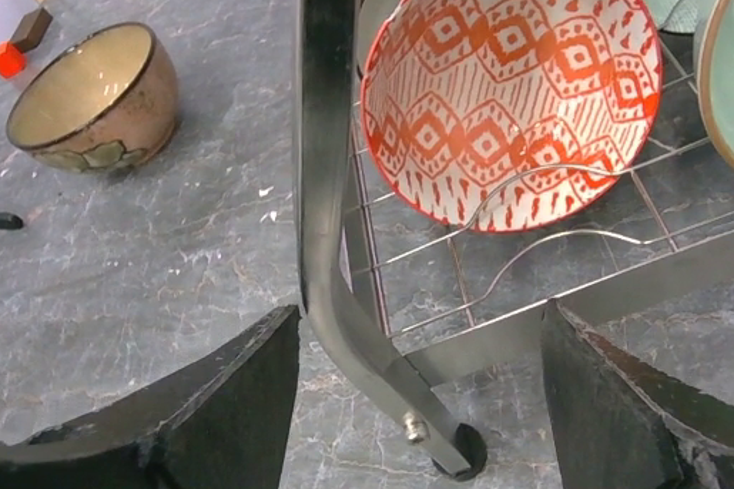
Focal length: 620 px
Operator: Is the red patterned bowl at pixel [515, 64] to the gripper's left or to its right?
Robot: Right.
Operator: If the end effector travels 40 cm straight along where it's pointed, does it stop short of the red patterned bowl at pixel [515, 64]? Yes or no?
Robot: No.
